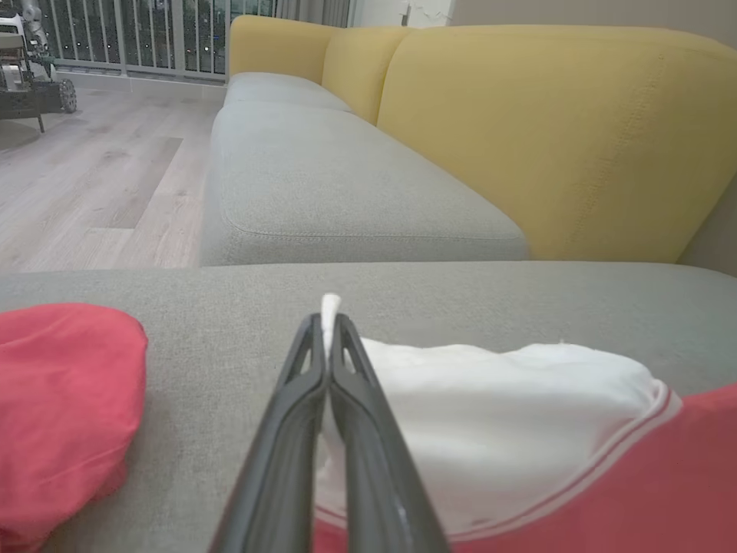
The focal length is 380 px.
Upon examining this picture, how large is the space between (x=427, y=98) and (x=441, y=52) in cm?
12.2

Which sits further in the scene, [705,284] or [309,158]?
[309,158]

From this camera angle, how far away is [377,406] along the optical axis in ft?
0.242

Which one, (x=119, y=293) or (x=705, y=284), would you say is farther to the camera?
(x=705, y=284)

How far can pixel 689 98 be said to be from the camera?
0.588m

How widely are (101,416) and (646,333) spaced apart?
1.411 ft

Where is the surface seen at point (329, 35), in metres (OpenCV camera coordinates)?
(-0.245, -1.525, 2.401)

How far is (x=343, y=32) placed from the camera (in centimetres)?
220.2

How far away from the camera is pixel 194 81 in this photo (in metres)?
3.291

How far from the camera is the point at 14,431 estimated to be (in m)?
0.126

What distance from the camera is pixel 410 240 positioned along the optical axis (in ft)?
1.957

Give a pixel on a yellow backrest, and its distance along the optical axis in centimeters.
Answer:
[563, 130], 69.3 centimeters

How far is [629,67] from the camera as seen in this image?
60.8 centimetres

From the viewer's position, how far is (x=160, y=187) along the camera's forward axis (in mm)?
1415

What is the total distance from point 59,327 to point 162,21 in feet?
12.852

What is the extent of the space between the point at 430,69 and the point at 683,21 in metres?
0.585

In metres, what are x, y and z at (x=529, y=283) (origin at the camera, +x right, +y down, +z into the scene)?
(0.171, 0.008, 0.422)

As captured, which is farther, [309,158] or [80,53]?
[80,53]
